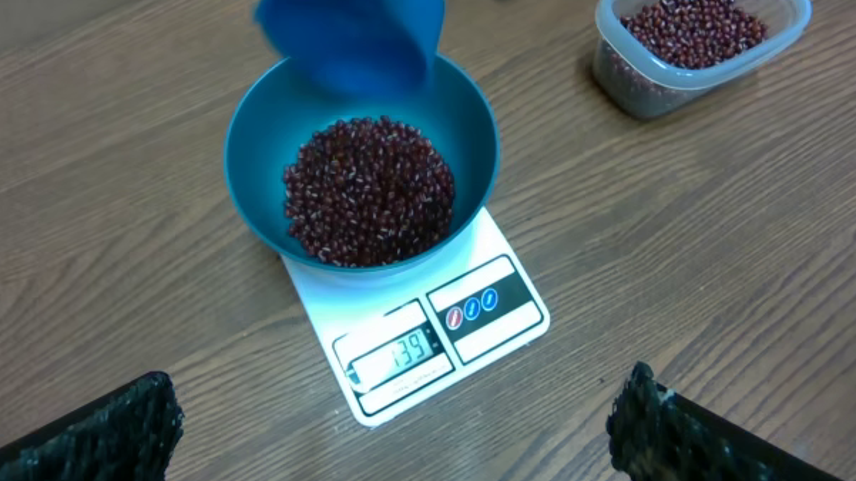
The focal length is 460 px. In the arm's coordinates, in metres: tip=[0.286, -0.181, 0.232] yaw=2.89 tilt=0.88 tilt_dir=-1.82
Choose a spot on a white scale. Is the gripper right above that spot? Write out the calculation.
White scale: at (496, 320)
Where the gripper would land: (400, 431)
Error right in the image ≈ 0.066 m
Error up in the image ≈ 0.073 m
Image right, in the arm's axes = (cos(yaw), sin(yaw)) = (cos(2.89), sin(2.89)) = (-0.969, 0.249)
Image up, in the arm's axes = (-sin(yaw), cos(yaw)) = (-0.249, -0.969)
Move = error right × image right + error up × image up = 0.066 × (-0.969, 0.249) + 0.073 × (-0.249, -0.969) = (-0.082, -0.054) m
Goal = tip + move = (0.286, -0.181) + (-0.082, -0.054) = (0.204, -0.235) m
Length of the move = √((-0.082)² + (-0.054)²) = 0.098 m
Lined up (within 0.02 m)? 0.098 ≥ 0.02, so no
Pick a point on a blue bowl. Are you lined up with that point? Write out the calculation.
Blue bowl: at (254, 114)
Where the gripper would land: (400, 431)
Error right in the image ≈ -0.100 m
Error up in the image ≈ 0.189 m
Image right, in the arm's axes = (cos(yaw), sin(yaw)) = (cos(2.89), sin(2.89)) = (-0.969, 0.249)
Image up, in the arm's axes = (-sin(yaw), cos(yaw)) = (-0.249, -0.969)
Move = error right × image right + error up × image up = -0.100 × (-0.969, 0.249) + 0.189 × (-0.249, -0.969) = (0.050, -0.208) m
Goal = tip + move = (0.286, -0.181) + (0.050, -0.208) = (0.336, -0.389) m
Length of the move = √(0.050² + (-0.208)²) = 0.214 m
Lined up (within 0.02 m)? 0.214 ≥ 0.02, so no
